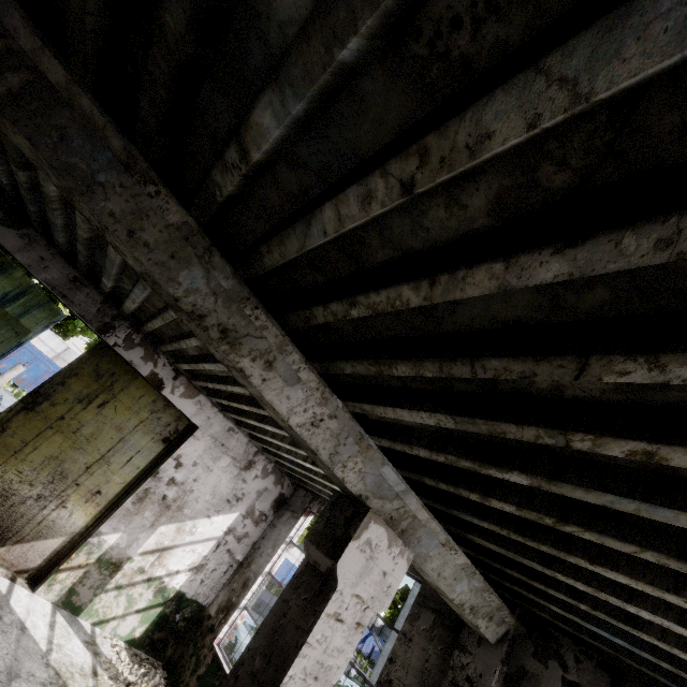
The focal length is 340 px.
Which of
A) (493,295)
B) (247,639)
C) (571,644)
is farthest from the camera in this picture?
(247,639)

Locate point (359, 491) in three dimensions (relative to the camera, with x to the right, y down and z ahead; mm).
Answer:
(144, 1370, 3188)

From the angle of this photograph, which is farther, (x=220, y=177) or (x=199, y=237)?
(x=199, y=237)

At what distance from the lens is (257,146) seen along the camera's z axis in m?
1.71

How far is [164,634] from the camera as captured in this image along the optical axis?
7.50 metres

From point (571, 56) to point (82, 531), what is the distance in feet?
31.5

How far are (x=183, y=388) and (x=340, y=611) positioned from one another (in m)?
6.43

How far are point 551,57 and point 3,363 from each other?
94.7 feet

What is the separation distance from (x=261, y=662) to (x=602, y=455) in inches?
116

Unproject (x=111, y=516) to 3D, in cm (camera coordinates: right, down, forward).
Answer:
(-476, 355, 703)

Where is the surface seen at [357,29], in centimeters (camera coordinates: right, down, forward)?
(5, -100, 110)

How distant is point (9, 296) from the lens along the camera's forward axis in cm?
732

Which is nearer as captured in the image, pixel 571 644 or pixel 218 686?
pixel 571 644

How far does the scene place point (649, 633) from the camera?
284cm

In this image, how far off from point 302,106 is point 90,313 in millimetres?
7484

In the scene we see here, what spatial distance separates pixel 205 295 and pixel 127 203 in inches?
28.0

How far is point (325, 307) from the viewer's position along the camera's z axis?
2346 millimetres

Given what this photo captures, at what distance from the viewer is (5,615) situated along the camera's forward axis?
5.38 meters

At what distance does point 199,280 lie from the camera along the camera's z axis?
2369 mm

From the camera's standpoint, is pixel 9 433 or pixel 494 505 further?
pixel 9 433

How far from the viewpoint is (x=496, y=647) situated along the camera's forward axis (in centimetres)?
437

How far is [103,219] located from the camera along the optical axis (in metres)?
2.12

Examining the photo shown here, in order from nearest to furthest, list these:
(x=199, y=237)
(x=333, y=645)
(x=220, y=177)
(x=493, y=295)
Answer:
(x=493, y=295) → (x=220, y=177) → (x=199, y=237) → (x=333, y=645)
